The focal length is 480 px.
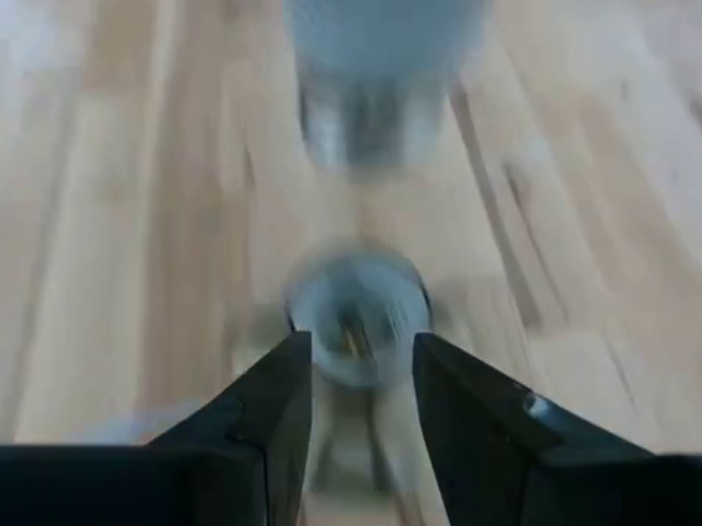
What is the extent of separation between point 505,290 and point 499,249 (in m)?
0.022

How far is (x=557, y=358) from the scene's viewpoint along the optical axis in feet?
0.679

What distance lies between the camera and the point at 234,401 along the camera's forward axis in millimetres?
68

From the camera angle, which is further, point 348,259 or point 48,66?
point 48,66

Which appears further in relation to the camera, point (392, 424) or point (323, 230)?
point (323, 230)

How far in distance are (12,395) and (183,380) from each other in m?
0.075

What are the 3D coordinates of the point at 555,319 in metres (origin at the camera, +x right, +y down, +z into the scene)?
(0.090, 0.025, 0.216)

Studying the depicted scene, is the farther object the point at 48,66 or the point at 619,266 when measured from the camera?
the point at 48,66

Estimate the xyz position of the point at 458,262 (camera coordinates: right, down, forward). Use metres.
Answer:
(0.050, 0.000, 0.229)

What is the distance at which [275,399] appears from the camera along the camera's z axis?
7.0cm

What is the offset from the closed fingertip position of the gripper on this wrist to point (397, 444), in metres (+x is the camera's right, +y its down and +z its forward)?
(0.015, 0.053, 0.079)

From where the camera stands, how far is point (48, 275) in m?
0.221

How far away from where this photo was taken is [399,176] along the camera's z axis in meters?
0.253

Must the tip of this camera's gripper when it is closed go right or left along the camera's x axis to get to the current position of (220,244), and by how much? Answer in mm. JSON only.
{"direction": "left", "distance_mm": 68}

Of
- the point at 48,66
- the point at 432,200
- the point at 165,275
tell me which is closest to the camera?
the point at 165,275

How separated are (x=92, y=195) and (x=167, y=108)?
7.0cm

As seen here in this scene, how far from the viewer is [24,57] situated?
0.296 meters

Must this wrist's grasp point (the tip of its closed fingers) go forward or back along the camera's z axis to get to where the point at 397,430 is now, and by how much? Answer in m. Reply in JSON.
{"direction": "forward", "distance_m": 0.082}

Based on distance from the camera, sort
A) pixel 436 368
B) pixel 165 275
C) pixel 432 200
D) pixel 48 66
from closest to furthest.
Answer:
pixel 436 368, pixel 165 275, pixel 432 200, pixel 48 66

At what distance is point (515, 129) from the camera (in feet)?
0.884

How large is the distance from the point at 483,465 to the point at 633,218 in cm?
21.4

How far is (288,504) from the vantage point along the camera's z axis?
2.88 inches

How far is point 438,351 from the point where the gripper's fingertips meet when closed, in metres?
0.020

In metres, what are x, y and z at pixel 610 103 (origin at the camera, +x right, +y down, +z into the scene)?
(0.148, -0.092, 0.280)

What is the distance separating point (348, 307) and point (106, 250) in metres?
0.125

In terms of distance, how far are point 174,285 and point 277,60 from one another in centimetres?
16.2

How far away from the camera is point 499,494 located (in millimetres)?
68
